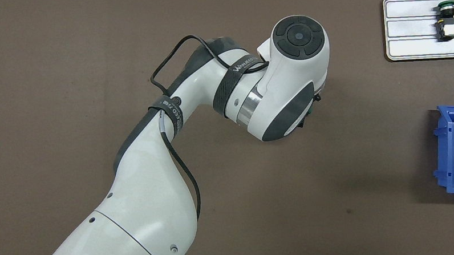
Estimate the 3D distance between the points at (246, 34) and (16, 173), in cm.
57.8
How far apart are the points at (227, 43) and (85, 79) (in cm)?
45.7
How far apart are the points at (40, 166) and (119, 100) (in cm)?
22.0
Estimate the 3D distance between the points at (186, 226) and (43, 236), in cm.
56.6
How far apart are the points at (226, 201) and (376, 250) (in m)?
0.336
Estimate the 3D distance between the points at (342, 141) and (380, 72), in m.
0.176
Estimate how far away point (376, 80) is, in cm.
86.1
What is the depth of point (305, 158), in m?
0.845
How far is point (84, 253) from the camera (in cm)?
37.6
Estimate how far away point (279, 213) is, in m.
0.839
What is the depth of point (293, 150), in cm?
85.0
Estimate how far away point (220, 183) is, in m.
0.842
